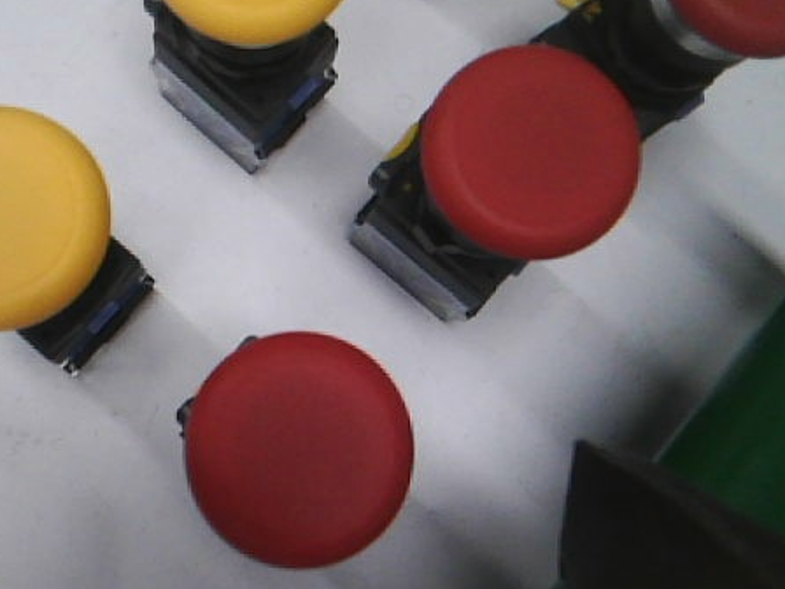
6 cm wide hole, the red button near x=302, y=447 pass or not
Write 1 for yes and 0 for no.
1
What is the depth value of the red button near x=302, y=447?
14.0 cm
